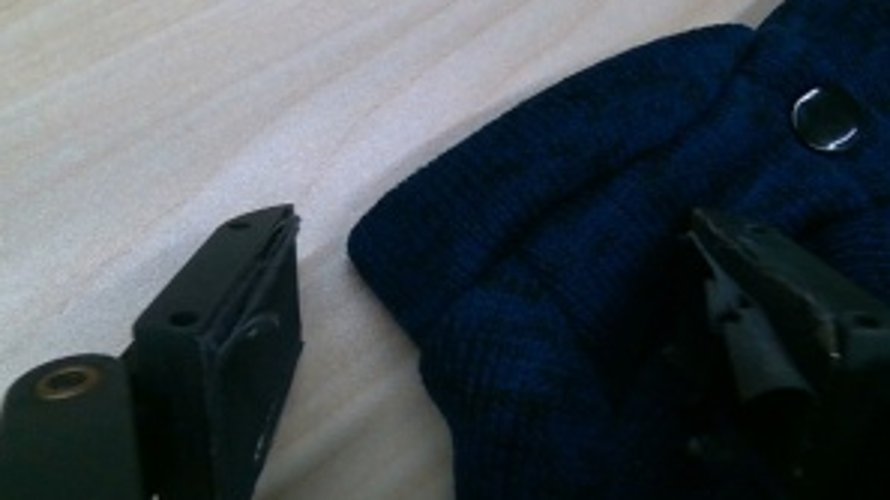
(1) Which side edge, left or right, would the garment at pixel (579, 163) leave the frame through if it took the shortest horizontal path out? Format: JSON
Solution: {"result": "right"}
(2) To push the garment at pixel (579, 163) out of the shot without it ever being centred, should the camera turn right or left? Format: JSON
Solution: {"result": "left"}
